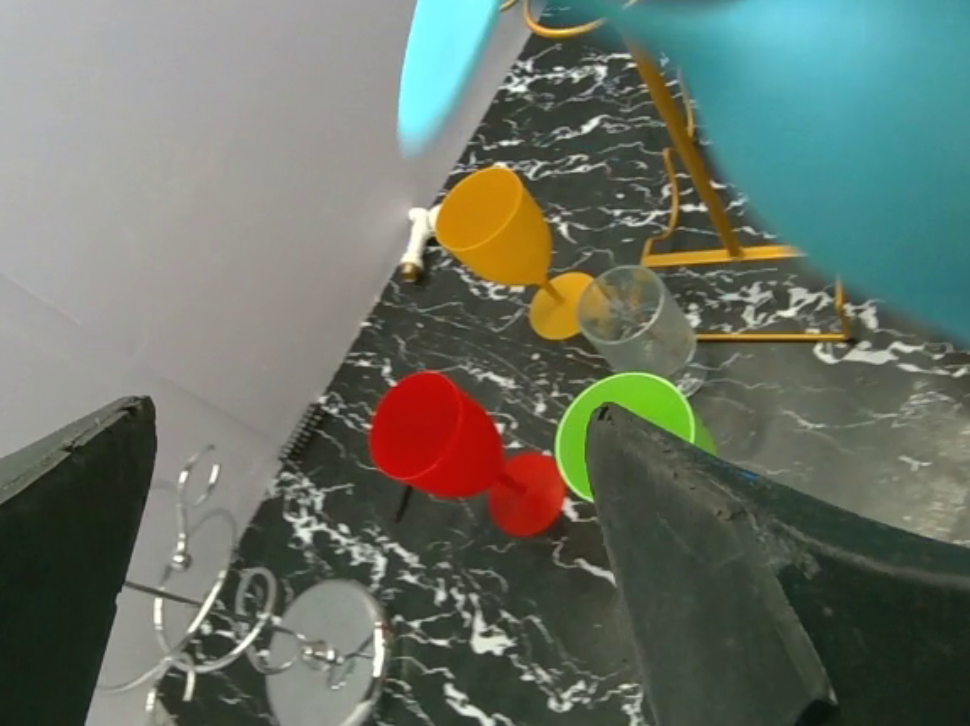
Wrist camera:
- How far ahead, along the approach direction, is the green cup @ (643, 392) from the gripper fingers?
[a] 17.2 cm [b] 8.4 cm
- [a]
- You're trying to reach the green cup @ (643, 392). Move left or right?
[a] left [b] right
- [b]
